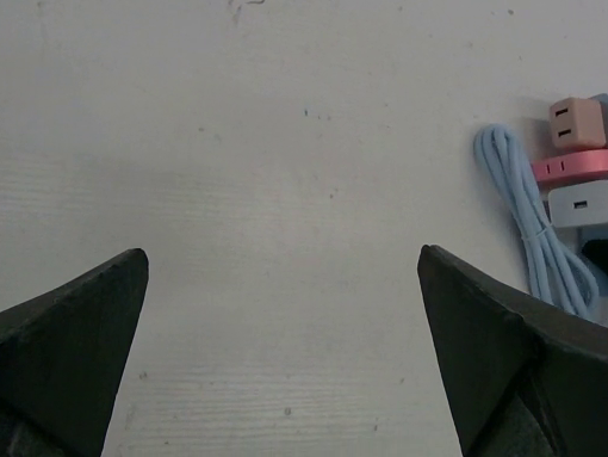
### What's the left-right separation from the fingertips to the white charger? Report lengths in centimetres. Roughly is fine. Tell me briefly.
About 23 cm right.

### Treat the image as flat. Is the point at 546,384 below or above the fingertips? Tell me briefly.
The point at 546,384 appears below the fingertips in the image.

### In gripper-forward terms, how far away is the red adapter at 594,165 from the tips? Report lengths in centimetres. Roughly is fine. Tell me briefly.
16 cm from the fingertips.

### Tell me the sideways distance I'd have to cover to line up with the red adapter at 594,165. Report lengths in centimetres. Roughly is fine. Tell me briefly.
Something like 23 cm right.

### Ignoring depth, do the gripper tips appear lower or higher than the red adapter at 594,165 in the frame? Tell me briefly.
In the frame, the gripper tips appear lower than the red adapter at 594,165.

